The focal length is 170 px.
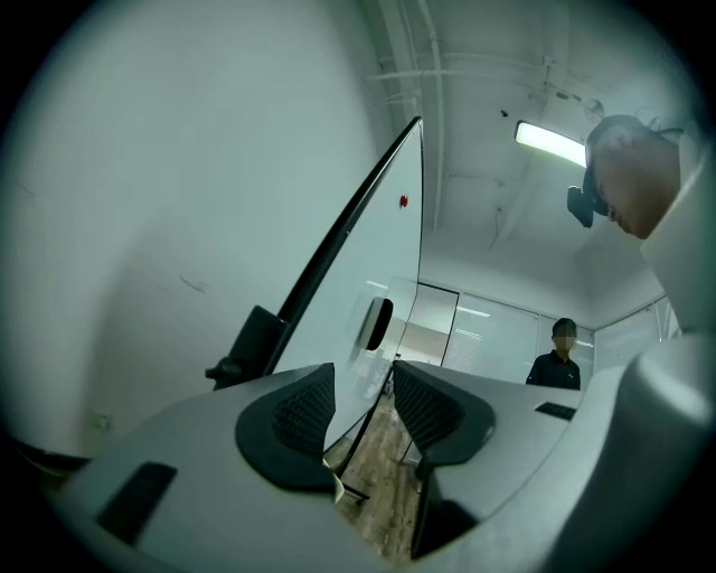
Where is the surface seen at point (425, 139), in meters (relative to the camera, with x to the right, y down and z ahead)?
(0.820, -1.770, 1.601)

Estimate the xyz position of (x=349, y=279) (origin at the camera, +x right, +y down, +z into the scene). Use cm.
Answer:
(-1.3, -0.7, 24.7)

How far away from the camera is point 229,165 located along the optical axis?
538mm

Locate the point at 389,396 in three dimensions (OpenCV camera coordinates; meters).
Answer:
(0.727, 2.611, 3.446)

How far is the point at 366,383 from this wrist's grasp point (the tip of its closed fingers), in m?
0.556

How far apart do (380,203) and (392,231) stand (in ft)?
0.338

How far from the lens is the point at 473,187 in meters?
1.887

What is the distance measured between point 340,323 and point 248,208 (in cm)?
80.3

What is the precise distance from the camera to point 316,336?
20.6cm

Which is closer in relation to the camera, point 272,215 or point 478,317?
point 272,215

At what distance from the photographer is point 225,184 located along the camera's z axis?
0.559 m

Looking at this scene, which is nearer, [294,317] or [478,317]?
[294,317]

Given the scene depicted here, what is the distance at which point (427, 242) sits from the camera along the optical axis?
2.732 meters

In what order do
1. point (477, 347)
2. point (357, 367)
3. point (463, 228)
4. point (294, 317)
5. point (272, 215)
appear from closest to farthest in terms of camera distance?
point (294, 317)
point (357, 367)
point (272, 215)
point (477, 347)
point (463, 228)

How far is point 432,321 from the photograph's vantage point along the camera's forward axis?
2320 mm

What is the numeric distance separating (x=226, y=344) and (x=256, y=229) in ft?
2.085

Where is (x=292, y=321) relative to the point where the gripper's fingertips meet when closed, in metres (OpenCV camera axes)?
(-0.070, -0.018, 0.041)

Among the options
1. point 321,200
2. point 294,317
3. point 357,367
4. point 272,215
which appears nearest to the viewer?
point 294,317

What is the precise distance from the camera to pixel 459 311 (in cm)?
213.2

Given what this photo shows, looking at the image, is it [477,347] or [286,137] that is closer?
[286,137]

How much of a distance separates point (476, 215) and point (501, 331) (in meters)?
1.784

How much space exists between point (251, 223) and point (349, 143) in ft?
3.539

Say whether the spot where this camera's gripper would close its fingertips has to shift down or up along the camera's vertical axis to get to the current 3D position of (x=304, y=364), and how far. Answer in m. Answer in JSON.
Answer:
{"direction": "down", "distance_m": 0.049}

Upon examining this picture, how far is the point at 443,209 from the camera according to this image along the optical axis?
2.456m

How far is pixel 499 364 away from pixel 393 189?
2.529m

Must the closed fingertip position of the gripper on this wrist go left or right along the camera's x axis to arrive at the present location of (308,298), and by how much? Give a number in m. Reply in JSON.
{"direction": "left", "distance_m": 0.058}

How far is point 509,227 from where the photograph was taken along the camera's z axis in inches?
78.13
